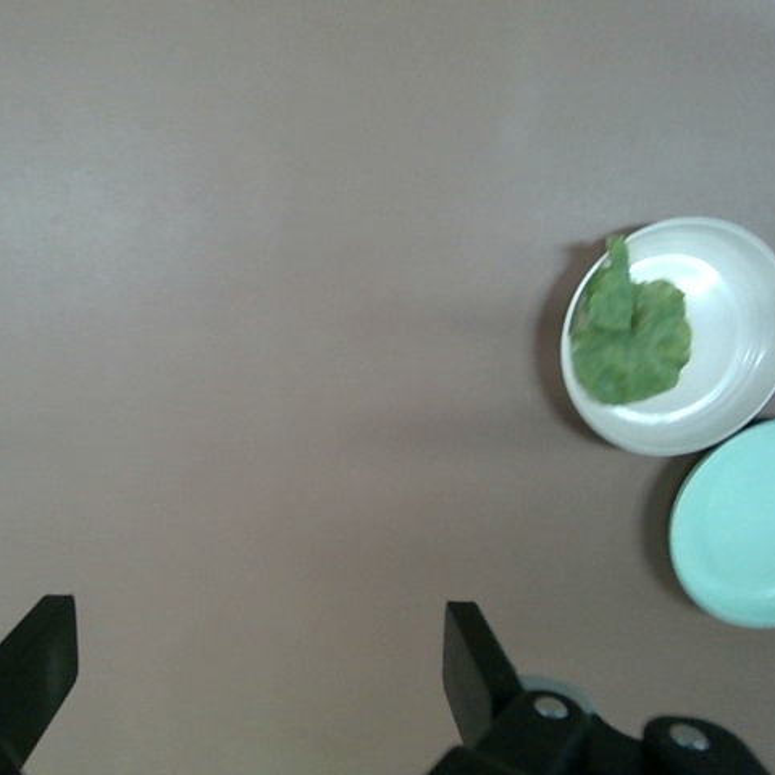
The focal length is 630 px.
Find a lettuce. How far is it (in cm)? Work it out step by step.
Position in the image: (630, 338)
Edges: (600, 401), (656, 281)
Apparent size = sqrt((656 - 600)^2 + (401 - 281)^2) = 132 px
True size ≈ 11.0 cm
Depth = focal length * true size / apparent size = 630 * 11.0 / 132 = 52.5 cm
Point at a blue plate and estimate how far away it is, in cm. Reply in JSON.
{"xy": [741, 515], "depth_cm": 58.0}
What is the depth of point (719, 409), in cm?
55.0
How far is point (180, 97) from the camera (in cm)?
50.2
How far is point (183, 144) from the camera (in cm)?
51.0
